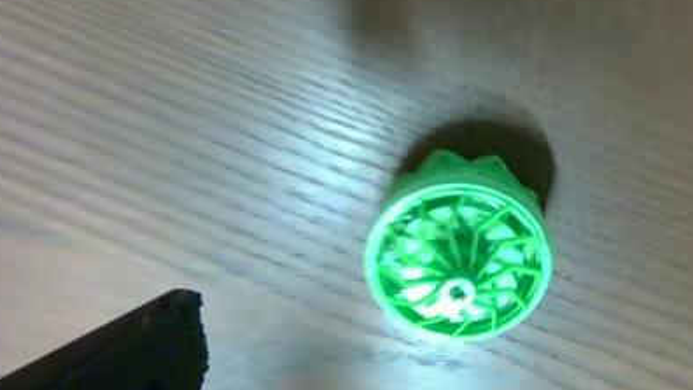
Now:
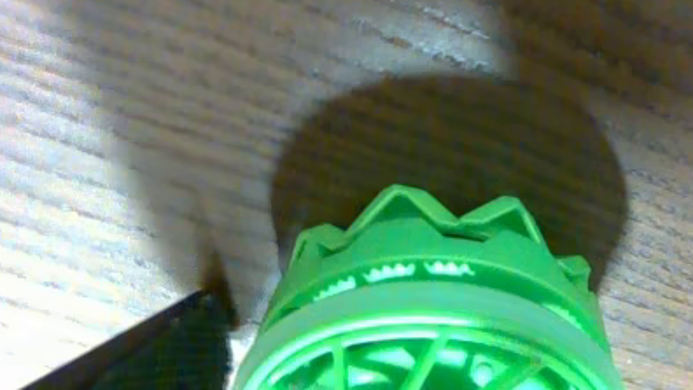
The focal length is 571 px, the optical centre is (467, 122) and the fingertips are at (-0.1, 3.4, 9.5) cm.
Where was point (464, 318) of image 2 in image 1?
[475, 185]
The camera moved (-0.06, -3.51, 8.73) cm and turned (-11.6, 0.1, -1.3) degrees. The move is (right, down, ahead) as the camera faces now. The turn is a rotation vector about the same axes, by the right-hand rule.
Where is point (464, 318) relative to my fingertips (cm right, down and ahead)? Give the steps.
In image 1: (475, 185)
Lens distortion: small
Corrected for the turn = (475, 185) rotated by (11.6, -0.1, 1.3) degrees = (474, 69)
Shift in y = 69 - 318 = -249 px
Pixels from centre = 69 - 122 = -53 px
Depth = (focal length * move down - pixels from centre * move ahead) / shift = (571 * (-3.51) - (-53) * 8.73) / (-249) = (-2004.21 - (-462.69)) / (-249) = -1541.52 / (-249) = 6.2 cm
Right of the camera = (x - centre x) * depth / focal length = (464 - 467) * 6.2 / 571 = 0.0 cm
Down from the camera = (y - centre y) * depth / focal length = (318 - 122) * 6.2 / 571 = 2.1 cm
From the fingertips = (right, down, depth) - fingertips = (0.0, 2.1, 6.2) - (-0.1, 3.4, 9.5) = (0.1, -1.3, -3.3) cm
Would closing now pinch that exact spot? no
